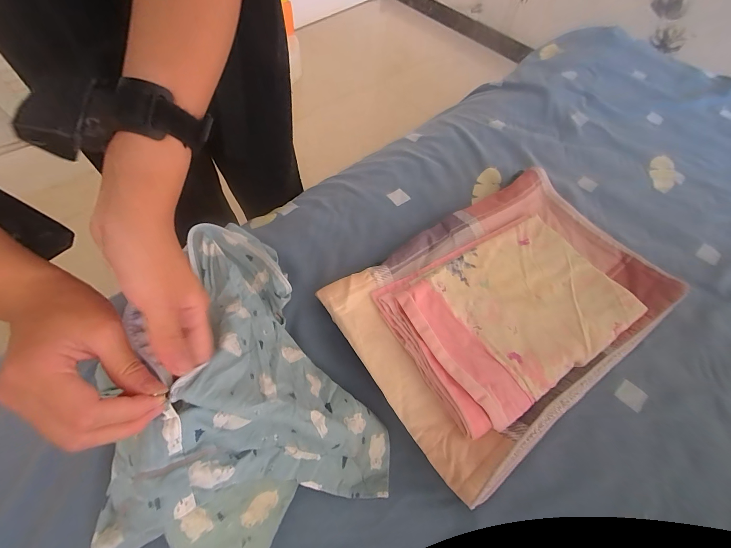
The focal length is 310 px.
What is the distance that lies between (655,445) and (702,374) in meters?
0.12

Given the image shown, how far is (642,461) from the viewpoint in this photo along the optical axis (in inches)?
13.33

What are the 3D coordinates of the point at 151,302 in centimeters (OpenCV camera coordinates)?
(-13.8, 1.9, 20.2)

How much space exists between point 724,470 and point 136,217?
0.58m

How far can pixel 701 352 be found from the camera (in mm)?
396

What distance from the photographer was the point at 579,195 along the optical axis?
1.794ft

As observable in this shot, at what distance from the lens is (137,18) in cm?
21.5

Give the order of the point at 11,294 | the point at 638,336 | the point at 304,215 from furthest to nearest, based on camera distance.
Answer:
the point at 304,215
the point at 638,336
the point at 11,294

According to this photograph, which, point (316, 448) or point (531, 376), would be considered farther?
point (531, 376)

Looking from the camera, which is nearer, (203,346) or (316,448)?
(203,346)

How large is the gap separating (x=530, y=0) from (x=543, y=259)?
6.156 feet

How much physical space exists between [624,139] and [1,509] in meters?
1.05

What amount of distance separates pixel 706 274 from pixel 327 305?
1.810 ft

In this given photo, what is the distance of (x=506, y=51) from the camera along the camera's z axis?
68.40 inches

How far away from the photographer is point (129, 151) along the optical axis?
0.667 feet

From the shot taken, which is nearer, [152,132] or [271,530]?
[152,132]

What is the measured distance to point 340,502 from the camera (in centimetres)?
31.2

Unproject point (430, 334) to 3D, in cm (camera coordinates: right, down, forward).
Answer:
(7.3, 6.9, 35.5)

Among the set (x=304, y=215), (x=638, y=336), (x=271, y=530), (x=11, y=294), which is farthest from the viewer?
(x=304, y=215)

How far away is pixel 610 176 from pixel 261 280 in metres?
0.63

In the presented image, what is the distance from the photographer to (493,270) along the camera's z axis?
41.7 centimetres

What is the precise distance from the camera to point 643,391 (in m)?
0.38

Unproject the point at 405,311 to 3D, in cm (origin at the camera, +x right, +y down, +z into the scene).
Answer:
(4.7, 4.5, 36.9)
